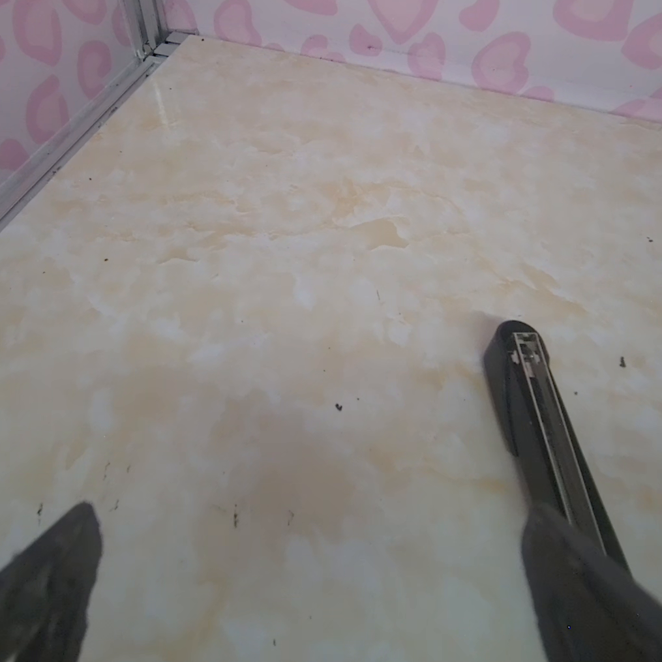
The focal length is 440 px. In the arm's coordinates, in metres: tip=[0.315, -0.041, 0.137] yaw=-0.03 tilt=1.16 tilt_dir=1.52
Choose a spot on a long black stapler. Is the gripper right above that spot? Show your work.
Long black stapler: at (531, 377)
Spot straight below the gripper: (288, 602)
Error right in the image ~ 0.125 m
Error up in the image ~ 0.088 m
Image right, in the arm's axes = (cos(yaw), sin(yaw)) = (cos(-0.03), sin(-0.03)) = (1.000, -0.030)
Image up, in the arm's axes = (-sin(yaw), cos(yaw)) = (0.030, 1.000)
Move = error right * image right + error up * image up = 0.125 * (1.000, -0.030) + 0.088 * (0.030, 1.000) = (0.128, 0.084) m
New position = tip + move = (0.315, -0.041) + (0.128, 0.084) = (0.443, 0.043) m
Distance to move = sqrt(0.128**2 + 0.084**2) = 0.153 m
Lined up (within 0.02 m)? 0.153 >= 0.02, so no
